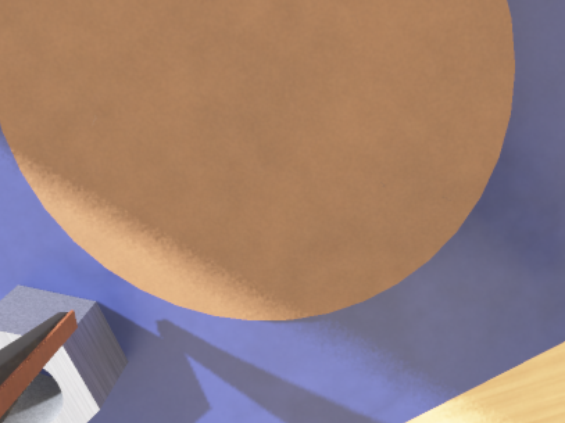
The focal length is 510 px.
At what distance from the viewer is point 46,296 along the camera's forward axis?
0.417ft

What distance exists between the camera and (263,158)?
4.21 inches

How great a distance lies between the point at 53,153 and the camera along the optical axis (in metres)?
0.111

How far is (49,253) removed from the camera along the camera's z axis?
0.411ft

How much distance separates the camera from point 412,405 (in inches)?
5.19

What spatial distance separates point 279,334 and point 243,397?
0.022m

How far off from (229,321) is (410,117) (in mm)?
65

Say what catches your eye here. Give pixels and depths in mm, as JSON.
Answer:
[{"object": "nut", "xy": [72, 366], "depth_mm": 115}, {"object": "coaster", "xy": [254, 119], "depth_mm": 104}]

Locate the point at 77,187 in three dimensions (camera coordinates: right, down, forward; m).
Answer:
(-0.043, -0.005, 0.114)

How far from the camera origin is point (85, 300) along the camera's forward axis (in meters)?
0.128

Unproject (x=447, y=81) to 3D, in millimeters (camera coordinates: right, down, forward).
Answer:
(32, -25, 97)

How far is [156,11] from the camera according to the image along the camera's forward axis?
9.8 cm

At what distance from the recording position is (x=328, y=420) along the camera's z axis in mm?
136
